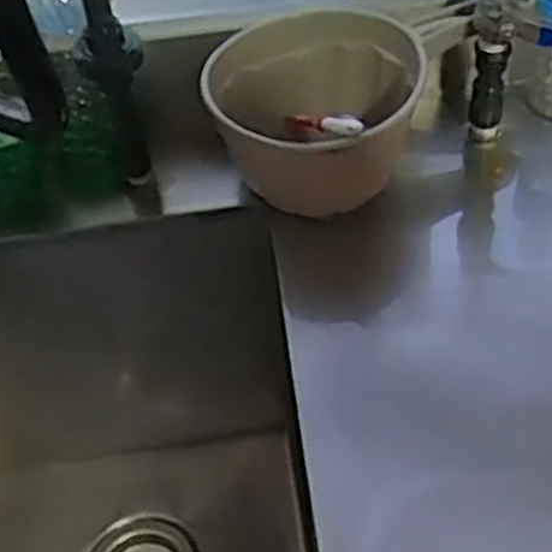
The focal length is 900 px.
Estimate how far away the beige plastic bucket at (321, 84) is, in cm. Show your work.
Edges: (199, 88), (424, 88)
True span ≈ 18.5 cm
Apparent span = 424 − 199 = 225 px
Depth = focal length × true span / apparent span = 900 × 18.5 / 225 = 74.0 cm
